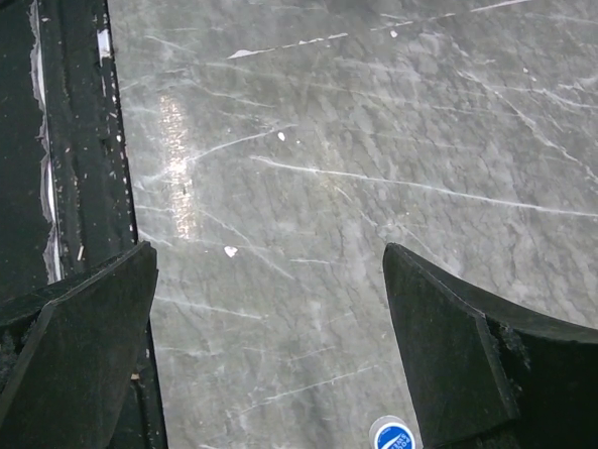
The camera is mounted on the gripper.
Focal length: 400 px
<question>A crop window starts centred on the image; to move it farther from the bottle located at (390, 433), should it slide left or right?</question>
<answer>left</answer>
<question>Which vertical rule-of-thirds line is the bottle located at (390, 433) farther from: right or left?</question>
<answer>left</answer>
